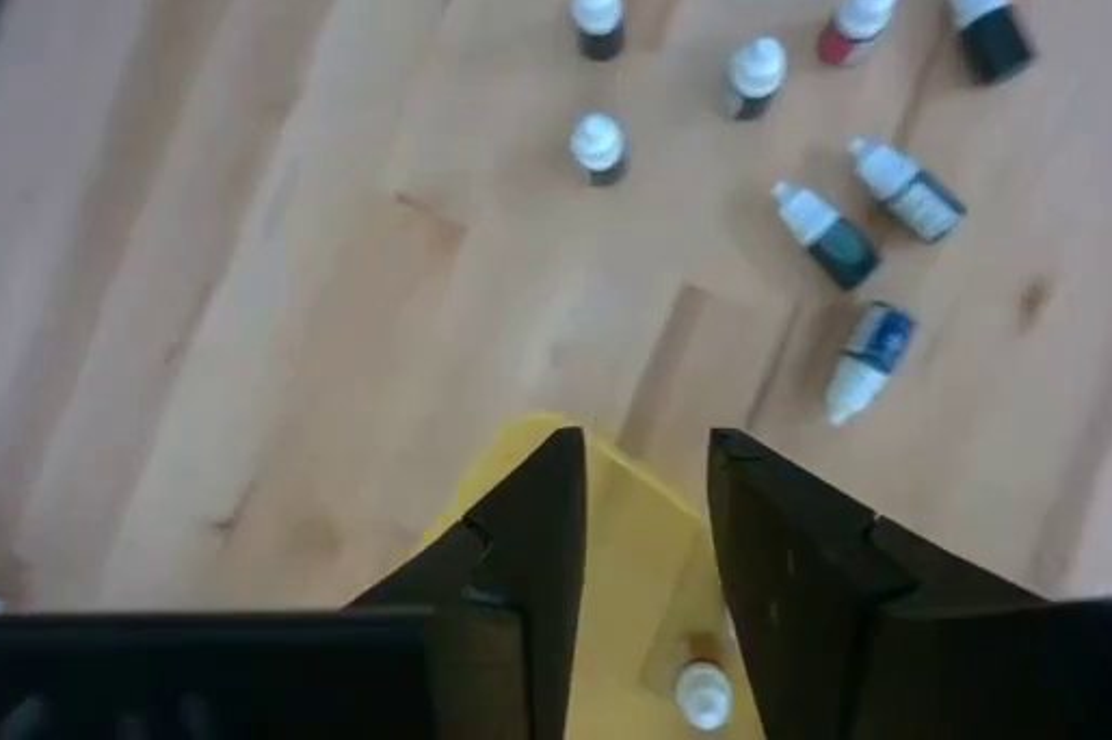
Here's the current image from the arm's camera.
Looking through the camera, the tiny whitish food coloring vial at (911, 195) is about 257 millimetres away.
From where the picture was taken, the cap at (758, 61) is about 240 millimetres away.
The width across the cap at (758, 61) works out to 19 millimetres.
